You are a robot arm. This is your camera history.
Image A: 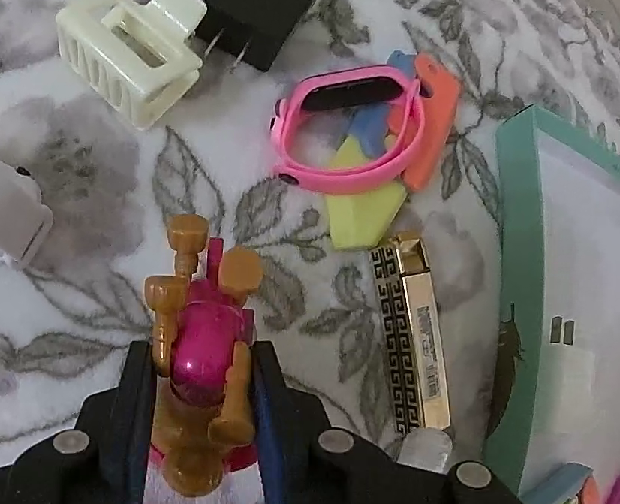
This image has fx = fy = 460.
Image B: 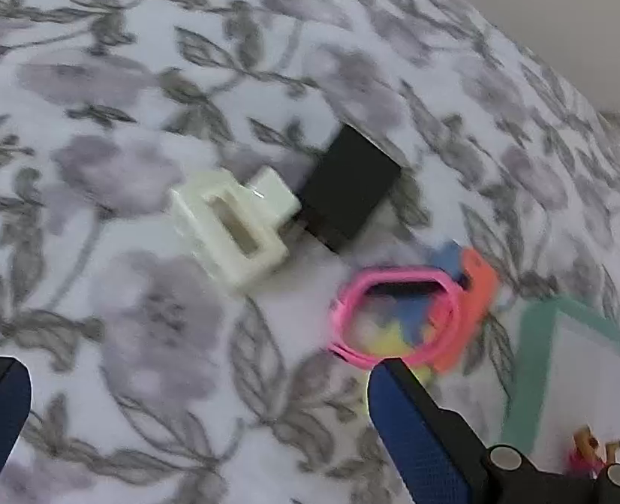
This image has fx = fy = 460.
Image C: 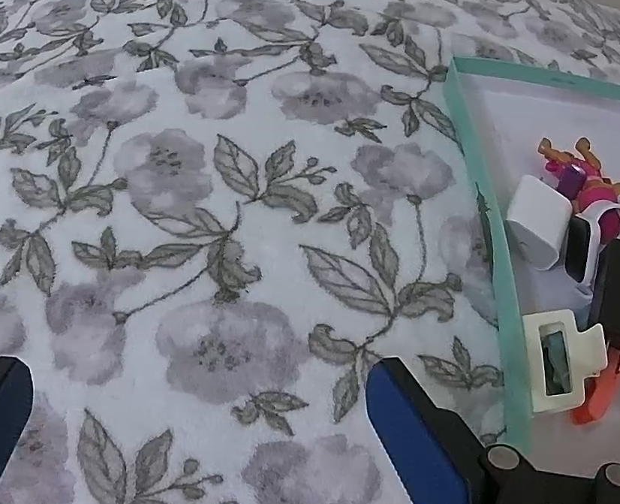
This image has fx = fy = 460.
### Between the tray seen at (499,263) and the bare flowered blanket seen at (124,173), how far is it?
~24.1 cm.

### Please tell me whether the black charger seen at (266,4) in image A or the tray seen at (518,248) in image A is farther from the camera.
The tray.

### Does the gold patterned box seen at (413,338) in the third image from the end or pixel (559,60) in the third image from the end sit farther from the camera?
Pixel (559,60) in the third image from the end.

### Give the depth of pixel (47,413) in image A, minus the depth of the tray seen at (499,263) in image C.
-11.8 cm.

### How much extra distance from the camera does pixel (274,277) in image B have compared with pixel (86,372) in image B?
~4.5 cm.

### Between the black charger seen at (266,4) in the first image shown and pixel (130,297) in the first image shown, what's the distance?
~12.9 cm.

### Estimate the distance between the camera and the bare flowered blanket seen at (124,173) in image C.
~28.3 cm.

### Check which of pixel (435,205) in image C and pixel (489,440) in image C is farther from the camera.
Pixel (435,205) in image C.

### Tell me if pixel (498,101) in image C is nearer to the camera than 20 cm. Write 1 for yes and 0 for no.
0

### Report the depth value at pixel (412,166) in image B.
~27.7 cm.

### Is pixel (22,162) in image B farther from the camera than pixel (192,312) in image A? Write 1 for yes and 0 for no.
1

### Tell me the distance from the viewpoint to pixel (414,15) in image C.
~38.4 cm.

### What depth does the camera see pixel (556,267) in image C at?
~26.9 cm.

